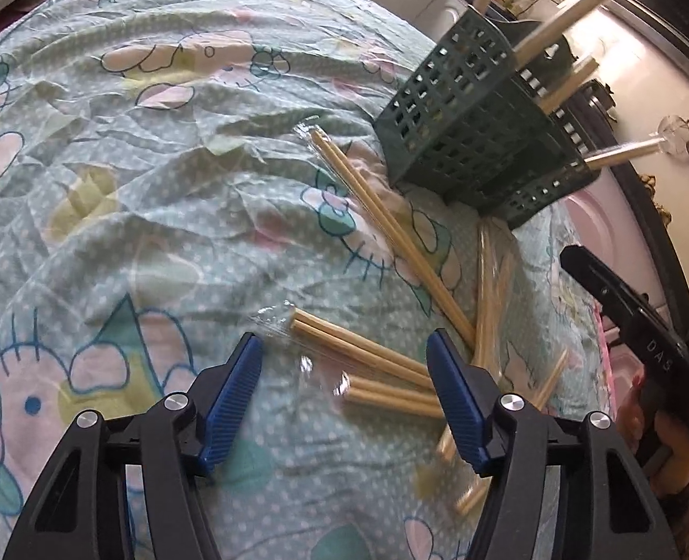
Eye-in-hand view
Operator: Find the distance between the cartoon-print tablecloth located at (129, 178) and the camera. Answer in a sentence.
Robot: The camera depth at the cartoon-print tablecloth located at (129, 178) is 11.0 cm.
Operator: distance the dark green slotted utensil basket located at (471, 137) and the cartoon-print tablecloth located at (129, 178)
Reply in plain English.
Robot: Straight-line distance, the dark green slotted utensil basket located at (471, 137) to the cartoon-print tablecloth located at (129, 178): 19.0 cm.
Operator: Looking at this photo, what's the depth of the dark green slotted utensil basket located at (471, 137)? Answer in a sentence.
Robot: The distance from the camera to the dark green slotted utensil basket located at (471, 137) is 17.8 cm.
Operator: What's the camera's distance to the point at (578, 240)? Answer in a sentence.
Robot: From where the picture was taken, the point at (578, 240) is about 44.4 cm away.
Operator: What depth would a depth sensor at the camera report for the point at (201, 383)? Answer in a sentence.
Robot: Judging by eye, the point at (201, 383) is 8.5 cm from the camera.
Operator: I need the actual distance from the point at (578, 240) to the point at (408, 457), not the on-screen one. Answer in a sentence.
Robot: The point at (578, 240) and the point at (408, 457) are 50.3 cm apart.
